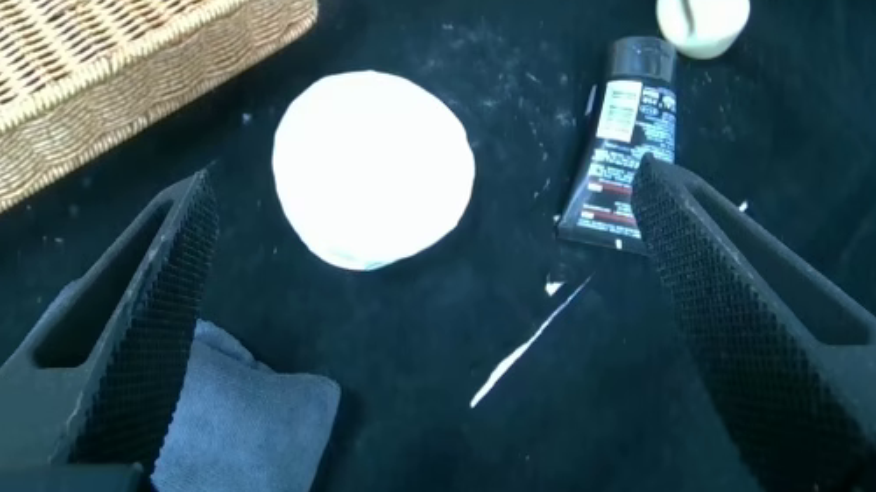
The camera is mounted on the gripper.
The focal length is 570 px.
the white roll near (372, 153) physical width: 10.4 centimetres.
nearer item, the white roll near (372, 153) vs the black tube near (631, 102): The white roll.
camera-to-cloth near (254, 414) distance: 23.2 centimetres.
